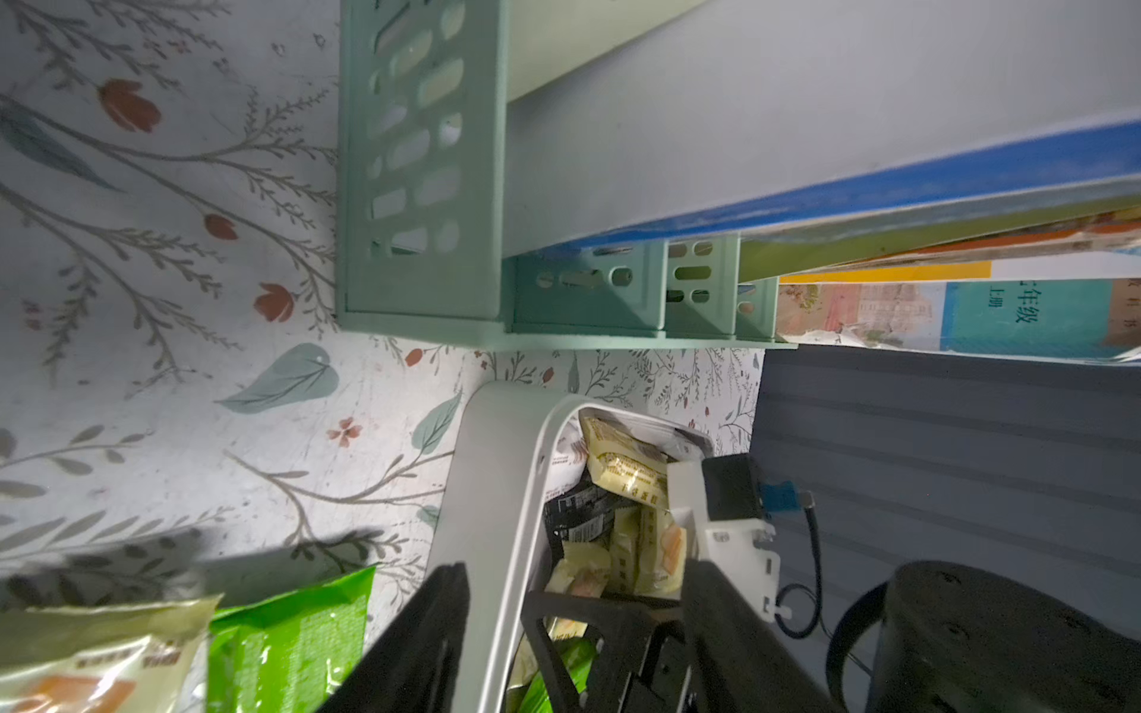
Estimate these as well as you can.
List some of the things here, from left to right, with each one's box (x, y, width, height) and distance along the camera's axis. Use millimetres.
1. green snack packet: [206, 567, 169, 146], 131 mm
2. white plastic bin: [427, 383, 286, 330], 167 mm
3. beige snack packet: [508, 542, 104, 148], 242 mm
4. black snack packet: [544, 473, 84, 89], 244 mm
5. beige snack packet: [581, 416, 88, 94], 219 mm
6. beige snack packet: [607, 503, 37, 91], 269 mm
7. beige snack packet: [634, 507, 54, 90], 265 mm

